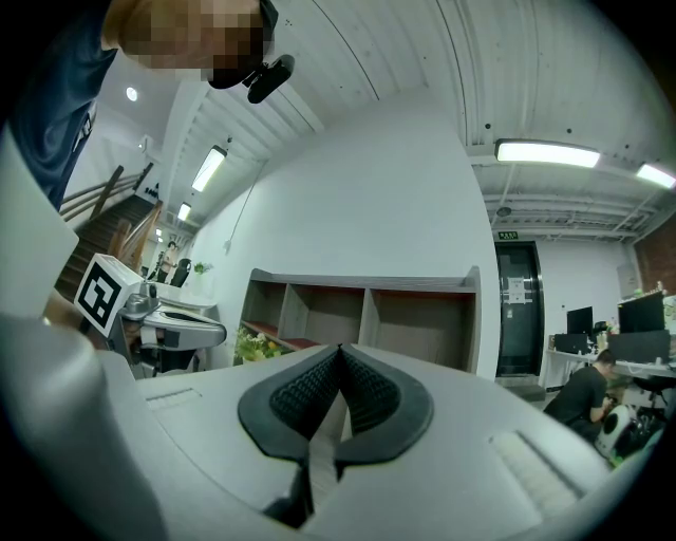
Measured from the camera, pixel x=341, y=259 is 643 mm away.
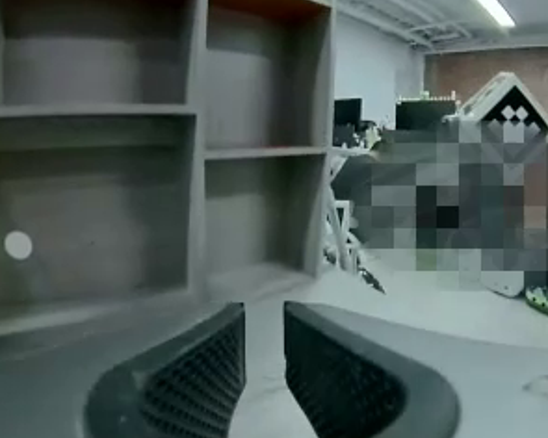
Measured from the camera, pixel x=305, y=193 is 591 mm away.
